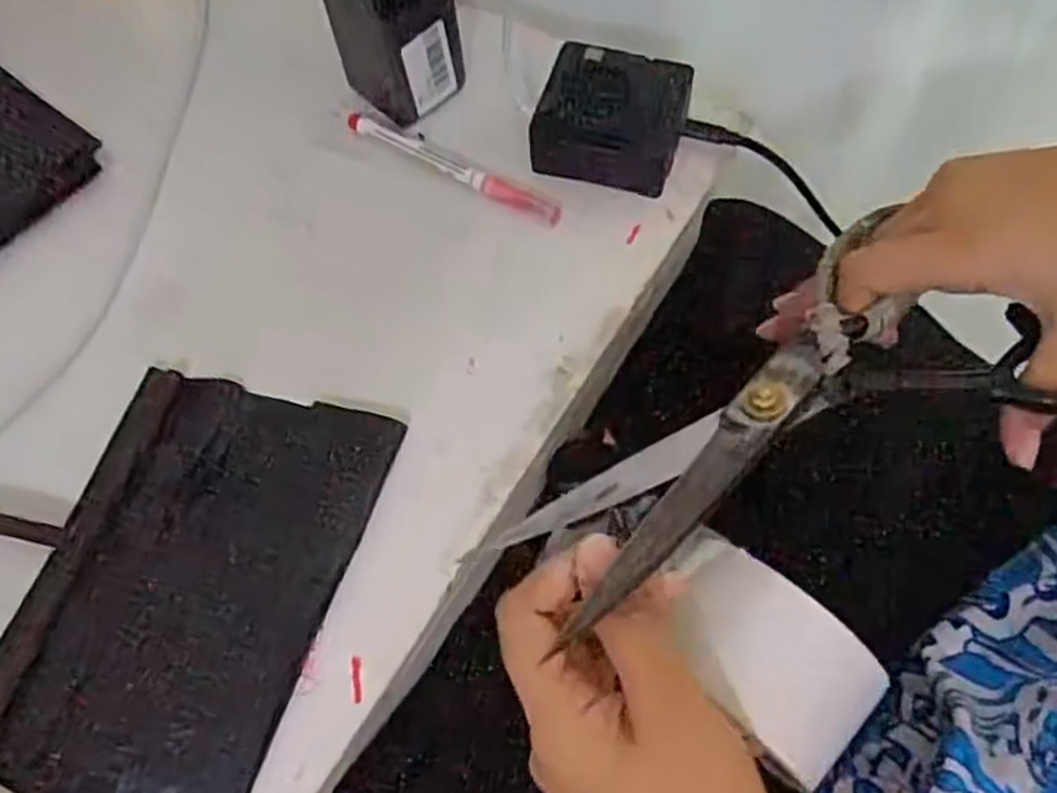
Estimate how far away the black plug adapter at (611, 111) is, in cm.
47.3
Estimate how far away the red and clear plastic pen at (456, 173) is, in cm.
47.4
